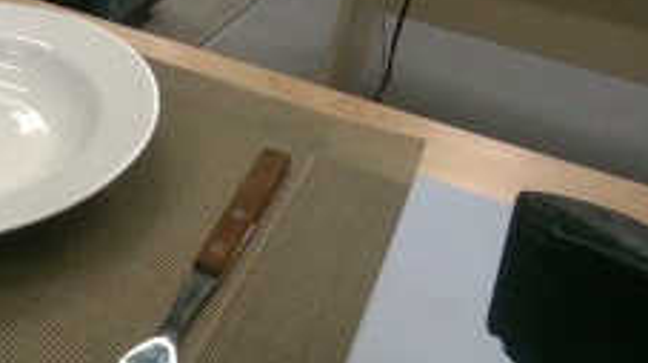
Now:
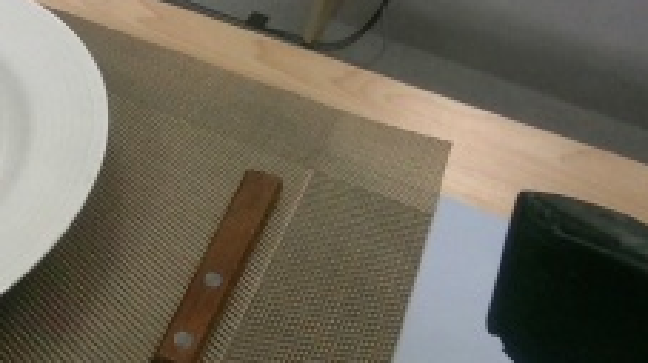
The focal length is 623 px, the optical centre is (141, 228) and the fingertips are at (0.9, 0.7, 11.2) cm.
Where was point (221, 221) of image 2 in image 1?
[244, 180]
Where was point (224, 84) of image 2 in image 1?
[243, 97]
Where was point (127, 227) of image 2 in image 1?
[171, 185]
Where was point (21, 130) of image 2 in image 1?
[93, 111]
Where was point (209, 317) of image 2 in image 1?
[237, 236]
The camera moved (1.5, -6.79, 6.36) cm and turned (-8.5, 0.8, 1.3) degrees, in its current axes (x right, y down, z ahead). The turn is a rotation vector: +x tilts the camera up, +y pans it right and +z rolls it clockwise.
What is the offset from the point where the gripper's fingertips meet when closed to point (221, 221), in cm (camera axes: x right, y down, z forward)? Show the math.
Same point in image 1: (244, 180)
Lens distortion: small
Without the rotation = (244, 180) rotated by (8.5, -0.8, -1.3) degrees = (235, 83)
Disparity in y = 83 - 221 = -138 px
Pixels from centre = 83 - 228 = -145 px
Depth = (focal length · move down - pixels from centre · move ahead) / disparity = (623 · (-6.79) - (-145) · 6.36) / (-138) = (-4230.17 - (-922.2)) / (-138) = -3307.97 / (-138) = 24.0 cm
Right of the camera = (x - centre x) · depth / focal length = (221 - 141) · 24.0 / 623 = 3.1 cm
Down from the camera = (y - centre y) · depth / focal length = (221 - 228) · 24.0 / 623 = -0.3 cm
From the fingertips = (right, down, depth) - fingertips = (3.1, -0.3, 24.0) - (0.9, 0.7, 11.2) = (2.2, -1.0, 12.8) cm
Between the fingers? no
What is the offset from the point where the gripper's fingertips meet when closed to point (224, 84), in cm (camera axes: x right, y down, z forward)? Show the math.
Same point in image 1: (243, 97)
Lens distortion: small
Without the rotation = (243, 97) rotated by (8.5, -0.8, -1.3) degrees = (234, -5)
Disparity in y = -5 - 84 = -89 px
Pixels from centre = -5 - 228 = -233 px
Depth = (focal length · move down - pixels from centre · move ahead) / disparity = (623 · (-6.79) - (-233) · 6.36) / (-89) = (-4230.17 - (-1481.88)) / (-89) = -2748.29 / (-89) = 30.9 cm
Right of the camera = (x - centre x) · depth / focal length = (224 - 141) · 30.9 / 623 = 4.1 cm
Down from the camera = (y - centre y) · depth / focal length = (84 - 228) · 30.9 / 623 = -7.1 cm
From the fingertips = (right, down, depth) - fingertips = (4.1, -7.1, 30.9) - (0.9, 0.7, 11.2) = (3.2, -7.8, 19.7) cm
Between the fingers? no
